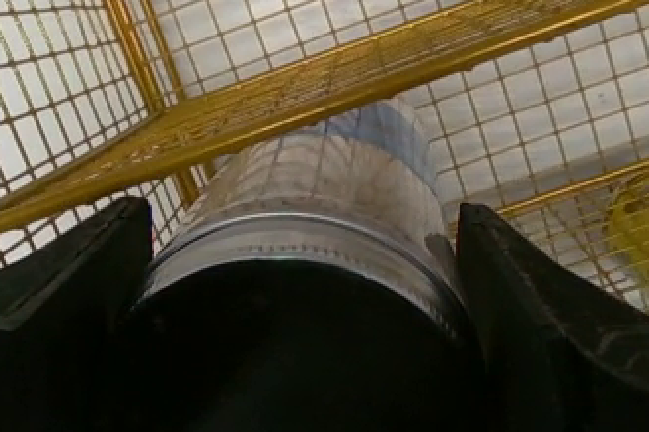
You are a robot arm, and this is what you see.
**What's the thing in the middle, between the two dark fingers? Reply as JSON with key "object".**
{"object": "shiny cylindrical container with a dark end"}

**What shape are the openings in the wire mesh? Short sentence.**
The mesh openings are roughly square.

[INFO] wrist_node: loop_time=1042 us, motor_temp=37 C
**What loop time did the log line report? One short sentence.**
The loop time was 1042 us.

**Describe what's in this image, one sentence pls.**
Two black gripper fingers are on either side of a shiny cylindrical object with a dark end, in front of a gold wire mesh rack over a pale surface.

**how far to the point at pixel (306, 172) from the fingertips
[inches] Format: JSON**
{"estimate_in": 0.6}

